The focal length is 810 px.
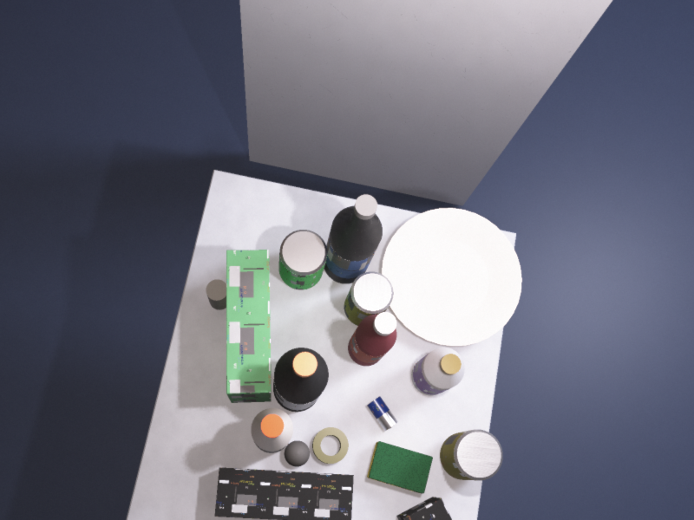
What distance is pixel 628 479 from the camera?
6.319 ft

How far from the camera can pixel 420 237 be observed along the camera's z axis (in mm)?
1374

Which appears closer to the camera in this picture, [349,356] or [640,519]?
[349,356]

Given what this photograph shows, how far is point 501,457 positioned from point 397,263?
35.8 centimetres

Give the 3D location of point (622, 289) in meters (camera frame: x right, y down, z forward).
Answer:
(0.699, 0.074, 2.048)

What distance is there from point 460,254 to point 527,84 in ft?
1.092

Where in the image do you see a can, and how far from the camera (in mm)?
(368, 296), 1224 mm

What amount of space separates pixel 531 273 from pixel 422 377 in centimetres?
88.1

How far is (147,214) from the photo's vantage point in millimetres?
1981

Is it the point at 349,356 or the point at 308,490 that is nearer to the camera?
the point at 308,490

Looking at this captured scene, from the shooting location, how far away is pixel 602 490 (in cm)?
191.3

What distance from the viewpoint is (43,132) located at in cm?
200.9

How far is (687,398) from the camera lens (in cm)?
199.1

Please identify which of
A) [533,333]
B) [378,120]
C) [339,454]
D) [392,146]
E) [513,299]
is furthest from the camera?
[533,333]

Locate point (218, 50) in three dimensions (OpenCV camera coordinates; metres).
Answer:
(-0.337, -0.548, 2.111)

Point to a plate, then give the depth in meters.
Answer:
[452, 276], 1.368 meters

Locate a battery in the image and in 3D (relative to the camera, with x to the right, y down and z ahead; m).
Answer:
[383, 413], at (0.057, 0.244, 1.277)

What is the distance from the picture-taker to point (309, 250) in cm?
124.6

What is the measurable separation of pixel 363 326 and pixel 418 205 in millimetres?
922

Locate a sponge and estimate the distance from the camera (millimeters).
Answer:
(400, 467), 1254 millimeters

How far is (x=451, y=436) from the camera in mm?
1278
